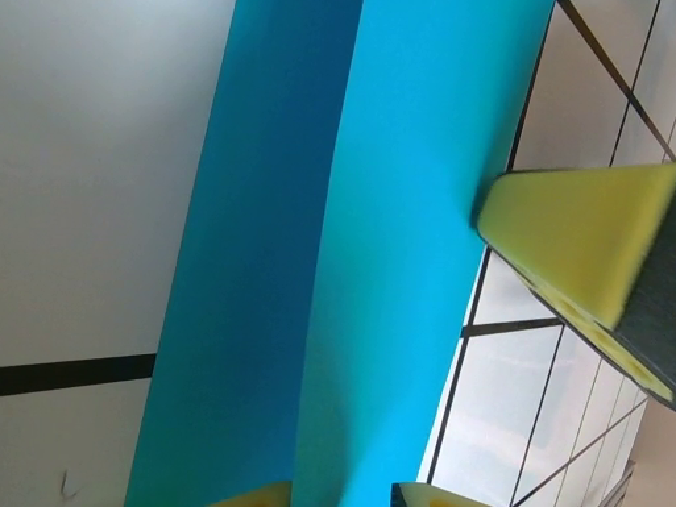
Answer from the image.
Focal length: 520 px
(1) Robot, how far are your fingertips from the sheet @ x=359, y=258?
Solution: About 1.8 inches.
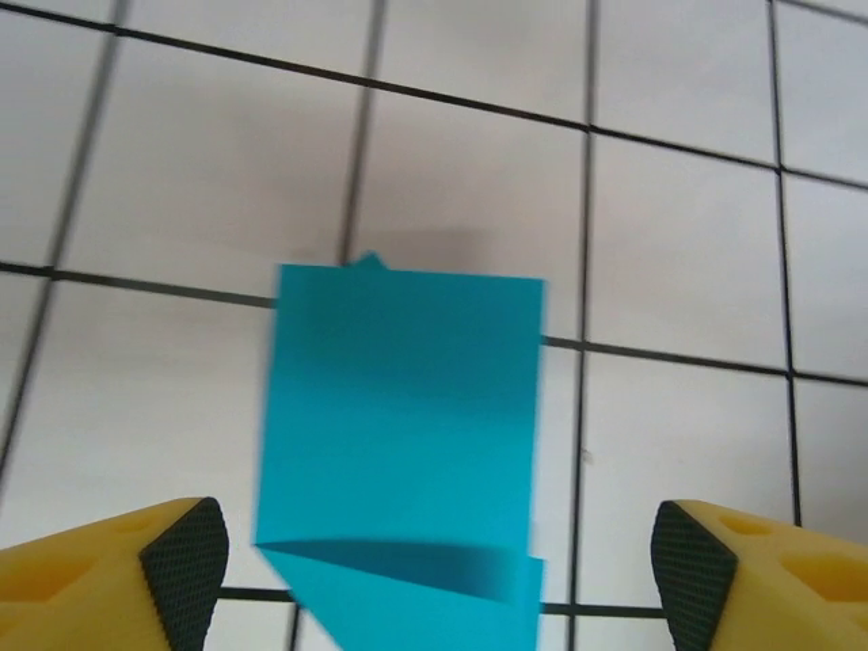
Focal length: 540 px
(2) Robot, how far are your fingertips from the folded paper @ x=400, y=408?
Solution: About 3.6 inches.
